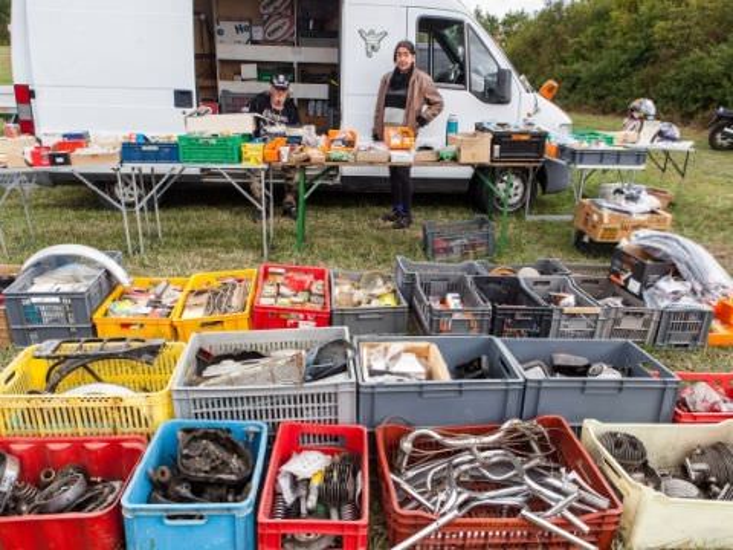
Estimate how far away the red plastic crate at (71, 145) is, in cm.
464.6
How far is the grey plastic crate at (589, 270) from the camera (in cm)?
456.6
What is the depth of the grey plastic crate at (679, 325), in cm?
370.9
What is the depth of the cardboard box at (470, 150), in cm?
497.7
